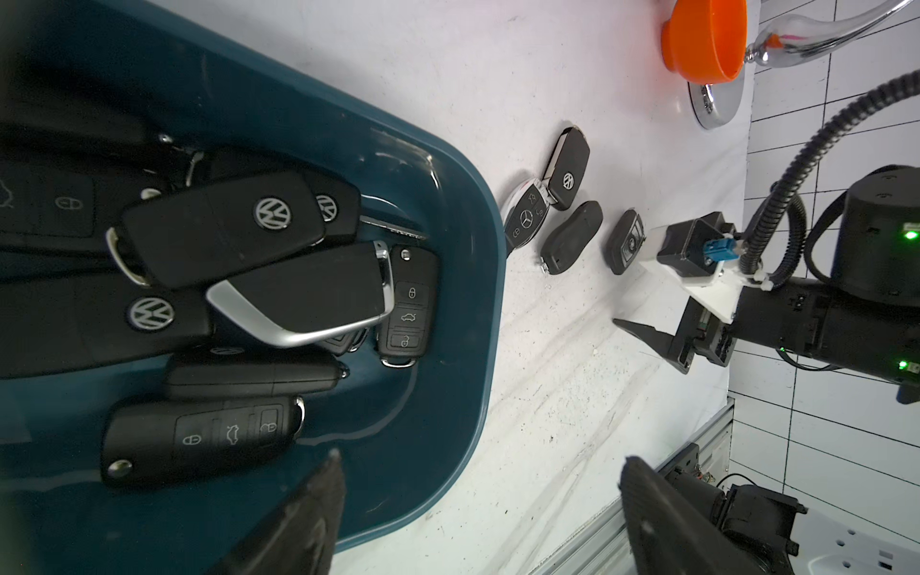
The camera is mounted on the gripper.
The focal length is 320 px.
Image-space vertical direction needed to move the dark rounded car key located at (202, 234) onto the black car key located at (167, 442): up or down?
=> Down
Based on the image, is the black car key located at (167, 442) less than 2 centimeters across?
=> No
